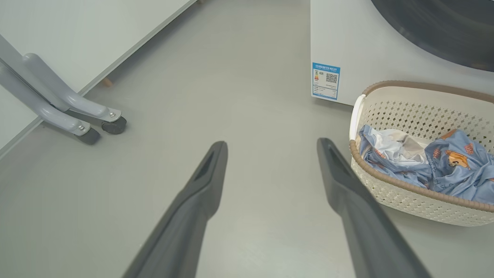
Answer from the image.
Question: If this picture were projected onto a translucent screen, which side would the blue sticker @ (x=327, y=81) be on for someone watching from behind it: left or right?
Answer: left

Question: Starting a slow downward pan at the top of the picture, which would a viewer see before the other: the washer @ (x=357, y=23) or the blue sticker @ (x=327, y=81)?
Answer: the washer

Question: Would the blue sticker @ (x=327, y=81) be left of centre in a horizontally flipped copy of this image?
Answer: yes

